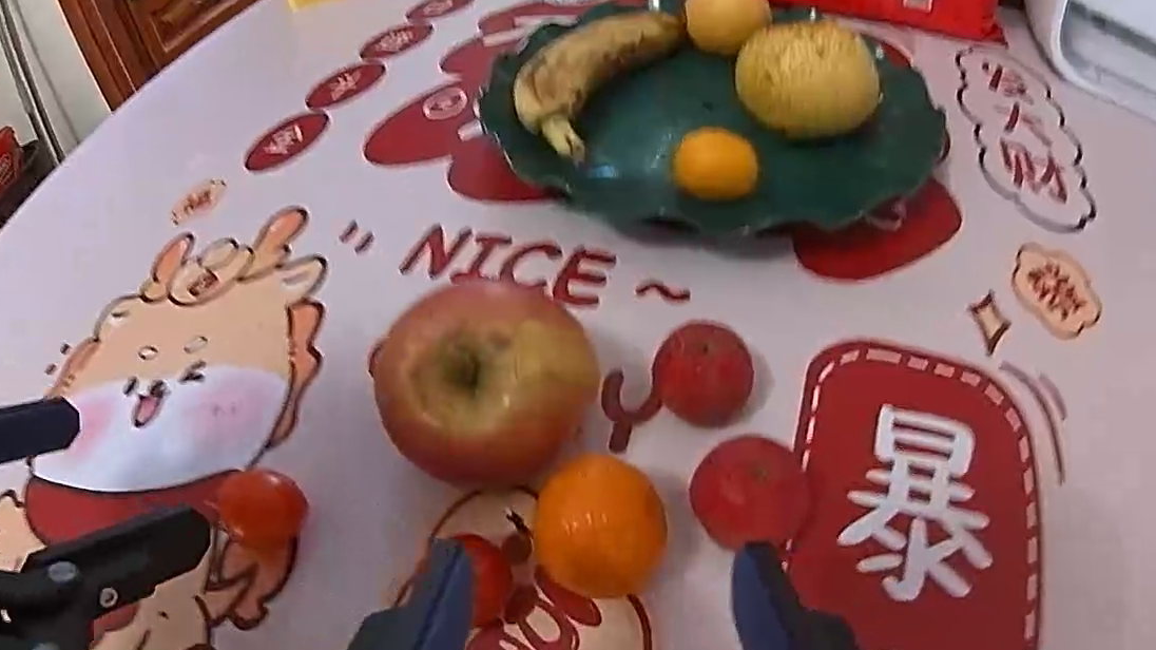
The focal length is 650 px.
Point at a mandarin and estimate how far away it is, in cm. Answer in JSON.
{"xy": [601, 524], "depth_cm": 15.8}
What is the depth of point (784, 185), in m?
0.267
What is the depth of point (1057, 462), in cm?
18.9
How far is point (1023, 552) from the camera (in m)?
0.173
